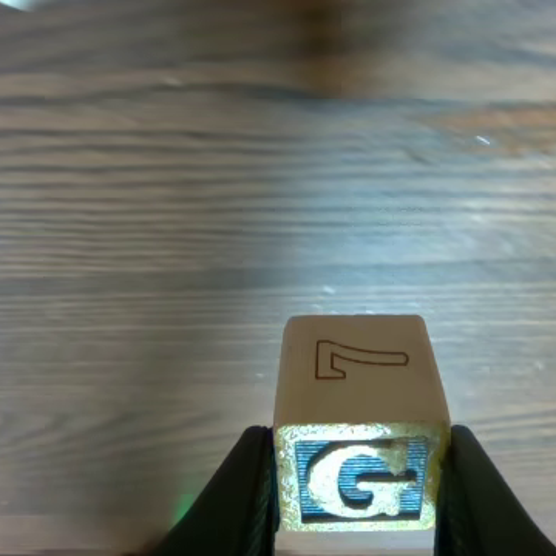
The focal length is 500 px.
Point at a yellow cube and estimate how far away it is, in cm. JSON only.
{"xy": [360, 422], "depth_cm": 7.9}
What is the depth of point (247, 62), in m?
0.132
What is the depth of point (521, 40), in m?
0.127
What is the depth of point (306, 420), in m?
0.080
